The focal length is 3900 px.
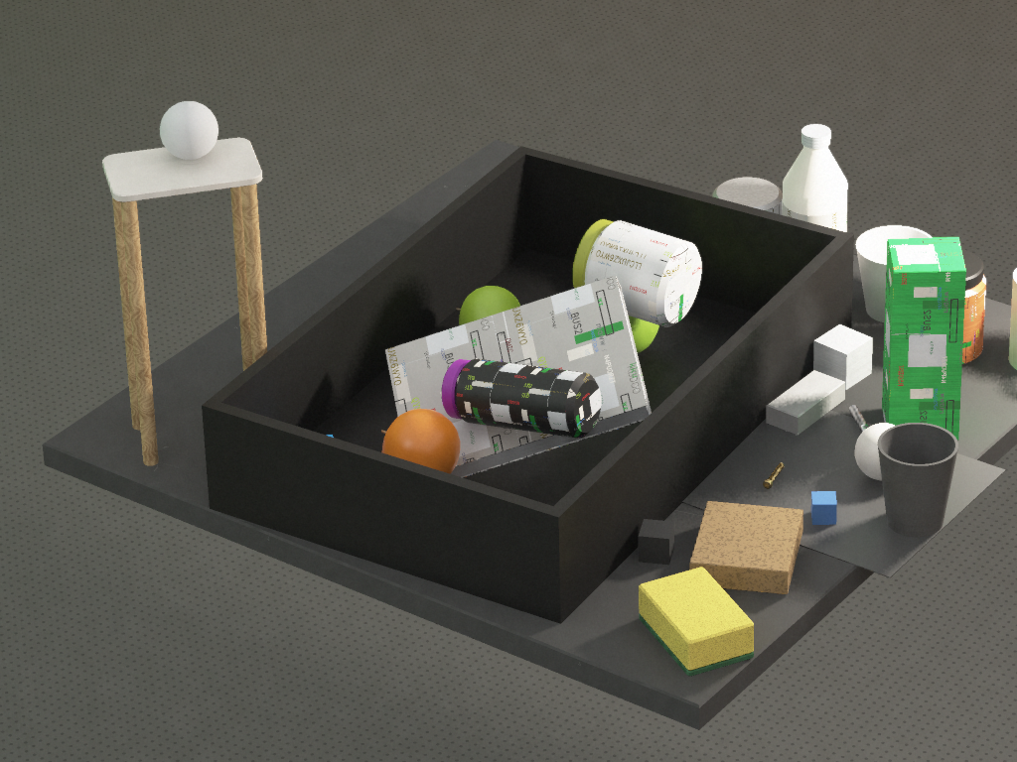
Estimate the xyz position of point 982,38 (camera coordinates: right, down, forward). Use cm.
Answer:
(79.7, -57.6, 655.6)

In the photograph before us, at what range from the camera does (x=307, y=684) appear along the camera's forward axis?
5.040 meters

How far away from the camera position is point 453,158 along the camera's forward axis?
6.241 meters

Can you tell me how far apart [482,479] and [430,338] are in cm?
16.0

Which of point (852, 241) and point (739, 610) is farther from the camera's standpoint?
point (852, 241)

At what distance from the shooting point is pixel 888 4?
6.672 m

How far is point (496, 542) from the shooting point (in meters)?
3.645

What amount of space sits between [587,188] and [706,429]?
1.427 ft

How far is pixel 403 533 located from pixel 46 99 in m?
2.887

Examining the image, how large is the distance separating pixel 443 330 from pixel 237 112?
7.714 ft

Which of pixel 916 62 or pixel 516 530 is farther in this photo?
pixel 916 62

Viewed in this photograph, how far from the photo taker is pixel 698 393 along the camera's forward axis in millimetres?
3787

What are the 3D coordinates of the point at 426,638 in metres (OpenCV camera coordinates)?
(-0.107, 0.338, 5.120)

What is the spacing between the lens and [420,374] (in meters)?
3.893

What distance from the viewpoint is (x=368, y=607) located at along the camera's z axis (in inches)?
204.04

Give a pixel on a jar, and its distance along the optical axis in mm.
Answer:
(521, 397), 3757 mm

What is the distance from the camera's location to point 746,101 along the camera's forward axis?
251.25 inches

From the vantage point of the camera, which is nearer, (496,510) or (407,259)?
(496,510)
